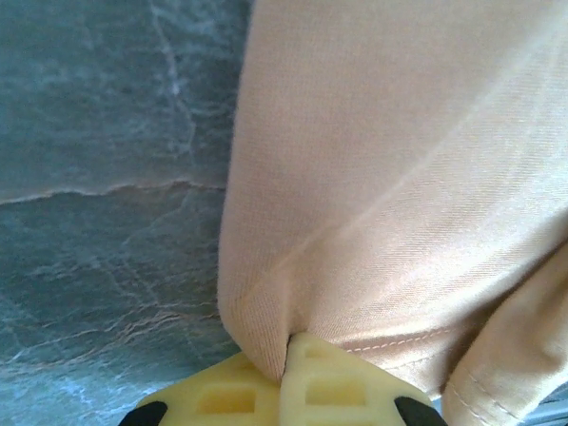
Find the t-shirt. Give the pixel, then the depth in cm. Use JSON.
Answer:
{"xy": [404, 179], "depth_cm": 6.6}

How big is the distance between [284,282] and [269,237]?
0.012m

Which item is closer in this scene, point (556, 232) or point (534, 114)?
point (534, 114)

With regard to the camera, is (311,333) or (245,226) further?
(311,333)

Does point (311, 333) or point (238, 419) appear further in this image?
point (311, 333)

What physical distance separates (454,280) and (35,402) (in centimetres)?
10.1

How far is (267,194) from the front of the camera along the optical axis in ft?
0.197

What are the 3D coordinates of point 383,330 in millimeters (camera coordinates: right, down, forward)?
(26, 31, 97)

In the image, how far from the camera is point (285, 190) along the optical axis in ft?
0.198

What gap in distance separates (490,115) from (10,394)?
0.109m

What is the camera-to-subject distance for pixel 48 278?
6.0 cm

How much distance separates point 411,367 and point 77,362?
9.2cm

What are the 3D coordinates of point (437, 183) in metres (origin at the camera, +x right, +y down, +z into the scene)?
(0.028, -0.006, 0.070)

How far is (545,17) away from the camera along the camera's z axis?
0.185 ft

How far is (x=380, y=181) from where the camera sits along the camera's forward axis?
65mm

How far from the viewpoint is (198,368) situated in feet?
0.295

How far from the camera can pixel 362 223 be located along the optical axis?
0.228 ft

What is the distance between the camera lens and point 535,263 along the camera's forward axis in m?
0.099
